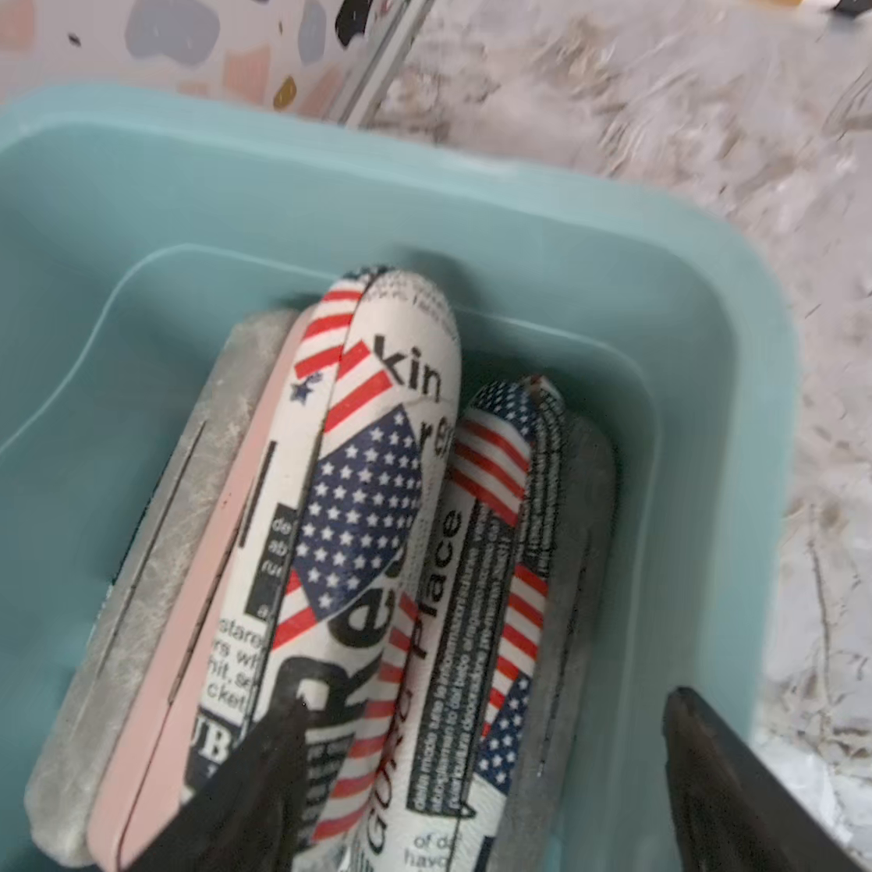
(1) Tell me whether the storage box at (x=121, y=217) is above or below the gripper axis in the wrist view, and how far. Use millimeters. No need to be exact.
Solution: 67 millimeters up
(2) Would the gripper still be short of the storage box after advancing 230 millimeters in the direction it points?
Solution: no
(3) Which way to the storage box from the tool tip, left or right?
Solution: left
